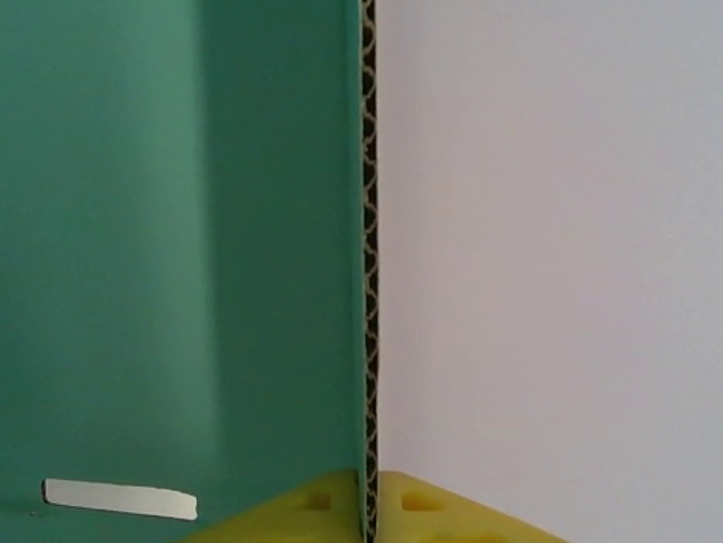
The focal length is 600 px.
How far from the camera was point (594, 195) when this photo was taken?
0.454 meters

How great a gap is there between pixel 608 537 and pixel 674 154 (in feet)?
1.068

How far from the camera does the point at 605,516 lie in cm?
51.0

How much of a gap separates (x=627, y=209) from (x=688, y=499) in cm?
24.2

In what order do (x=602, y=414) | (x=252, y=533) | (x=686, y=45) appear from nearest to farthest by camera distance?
(x=252, y=533) → (x=686, y=45) → (x=602, y=414)

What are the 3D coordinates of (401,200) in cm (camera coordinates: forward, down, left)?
(51.0, -6.1, -3.4)

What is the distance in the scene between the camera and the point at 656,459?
1.584 ft

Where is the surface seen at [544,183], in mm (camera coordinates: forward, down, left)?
(466, -69, -142)

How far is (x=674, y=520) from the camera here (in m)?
0.489

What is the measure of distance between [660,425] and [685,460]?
34 mm

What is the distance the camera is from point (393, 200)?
20.13 inches

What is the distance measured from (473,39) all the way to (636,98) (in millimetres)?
128

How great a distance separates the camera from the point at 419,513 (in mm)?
76

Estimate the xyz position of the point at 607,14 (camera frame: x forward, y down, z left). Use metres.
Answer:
(0.423, -0.183, -0.175)

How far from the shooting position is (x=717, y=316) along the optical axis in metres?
0.442

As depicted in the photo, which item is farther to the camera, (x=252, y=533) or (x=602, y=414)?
(x=602, y=414)

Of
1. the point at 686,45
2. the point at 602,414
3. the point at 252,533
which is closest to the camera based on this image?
the point at 252,533

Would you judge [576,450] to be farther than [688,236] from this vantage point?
Yes

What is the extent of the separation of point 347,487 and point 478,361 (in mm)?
451

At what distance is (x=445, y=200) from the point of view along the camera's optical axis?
0.498 meters

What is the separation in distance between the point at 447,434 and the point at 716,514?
0.728 ft

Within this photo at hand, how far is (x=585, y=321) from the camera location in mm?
479

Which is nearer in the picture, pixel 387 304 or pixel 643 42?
pixel 643 42
